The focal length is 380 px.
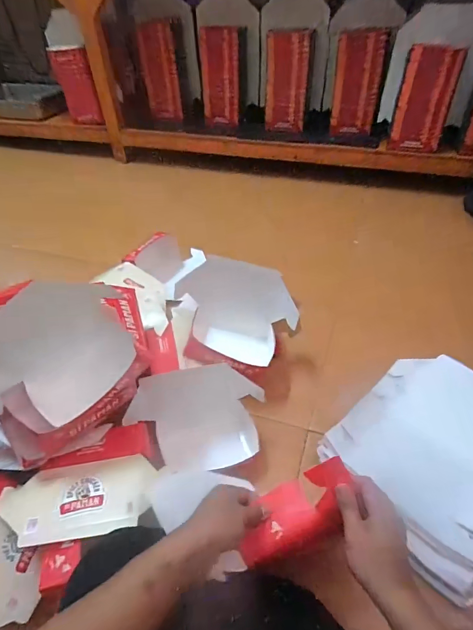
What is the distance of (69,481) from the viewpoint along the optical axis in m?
0.632

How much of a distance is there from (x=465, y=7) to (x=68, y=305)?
1.659 meters

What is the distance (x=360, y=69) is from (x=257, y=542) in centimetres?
181.9

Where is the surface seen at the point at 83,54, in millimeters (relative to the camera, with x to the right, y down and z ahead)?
(-723, -1231, 1784)

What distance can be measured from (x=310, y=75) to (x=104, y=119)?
108.4 centimetres

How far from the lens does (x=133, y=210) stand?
1842mm

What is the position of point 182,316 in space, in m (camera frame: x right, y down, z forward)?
(-0.139, 0.004, 0.971)

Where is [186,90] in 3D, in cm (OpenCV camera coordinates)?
(-25.9, -115.9, 194.9)

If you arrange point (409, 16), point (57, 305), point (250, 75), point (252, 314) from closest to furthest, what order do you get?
1. point (57, 305)
2. point (252, 314)
3. point (409, 16)
4. point (250, 75)

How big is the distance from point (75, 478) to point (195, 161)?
1.806m

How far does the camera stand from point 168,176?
1.799 meters

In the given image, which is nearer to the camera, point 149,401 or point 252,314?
point 149,401

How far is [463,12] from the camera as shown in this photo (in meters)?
1.320

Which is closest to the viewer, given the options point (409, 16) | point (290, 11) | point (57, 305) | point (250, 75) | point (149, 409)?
point (57, 305)

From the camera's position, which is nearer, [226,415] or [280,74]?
[226,415]

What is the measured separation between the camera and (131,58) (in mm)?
1828

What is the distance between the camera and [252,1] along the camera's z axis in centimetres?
164.5

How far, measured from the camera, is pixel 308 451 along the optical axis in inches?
31.21

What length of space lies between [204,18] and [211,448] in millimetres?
1901

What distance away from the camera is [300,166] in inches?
74.24

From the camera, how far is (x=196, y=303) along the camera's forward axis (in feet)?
2.969

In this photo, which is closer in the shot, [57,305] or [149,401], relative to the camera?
[57,305]

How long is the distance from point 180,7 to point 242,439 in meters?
1.925
